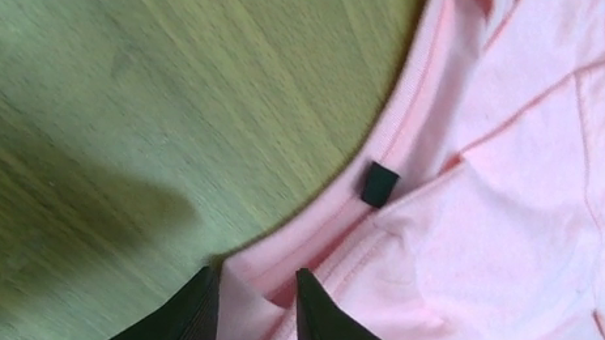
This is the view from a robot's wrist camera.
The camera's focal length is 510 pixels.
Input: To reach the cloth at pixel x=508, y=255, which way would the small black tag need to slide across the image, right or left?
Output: right
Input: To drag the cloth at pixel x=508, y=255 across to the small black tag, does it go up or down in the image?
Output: up
